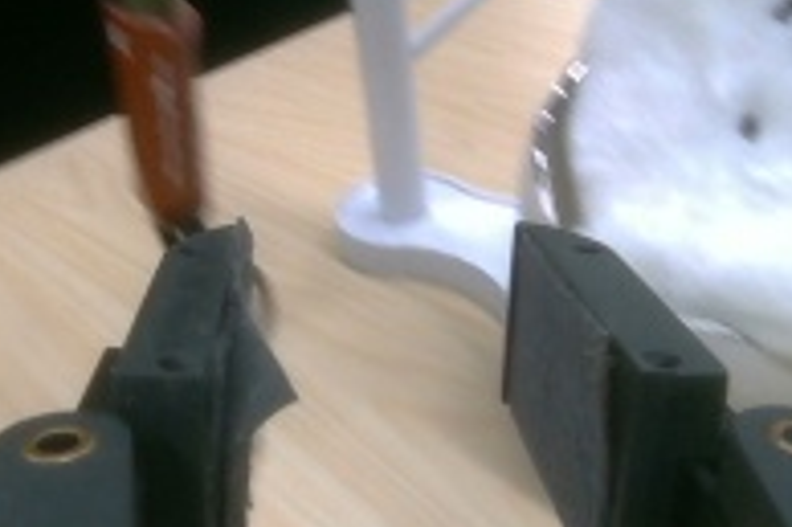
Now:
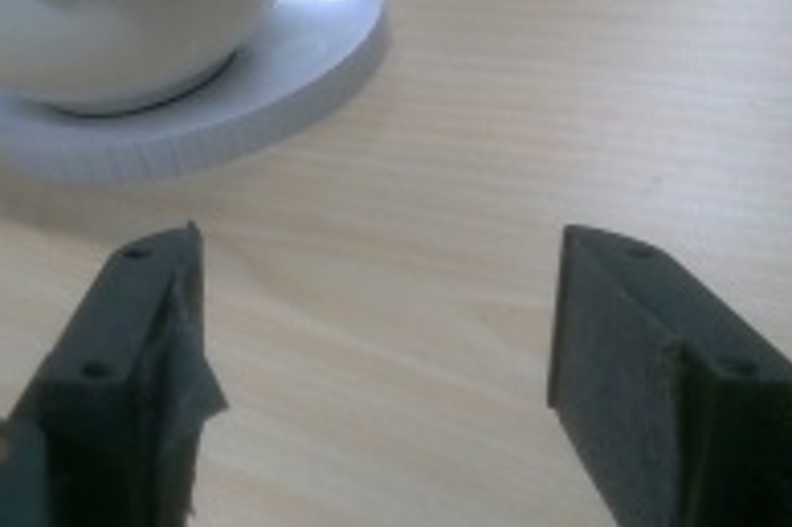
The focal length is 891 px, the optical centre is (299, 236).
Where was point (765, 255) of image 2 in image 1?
out of view
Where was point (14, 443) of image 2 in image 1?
on the gripper
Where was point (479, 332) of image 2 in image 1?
out of view
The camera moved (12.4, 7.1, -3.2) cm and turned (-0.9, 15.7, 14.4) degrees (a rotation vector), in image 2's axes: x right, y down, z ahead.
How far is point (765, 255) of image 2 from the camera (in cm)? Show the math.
Match in image 1: out of view, so can't triangulate
Estimated depth ≈ 21.6 cm
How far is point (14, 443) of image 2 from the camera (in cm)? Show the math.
Match in image 1: it moves with the camera, so can't triangulate
Estimated depth ≈ 6.8 cm
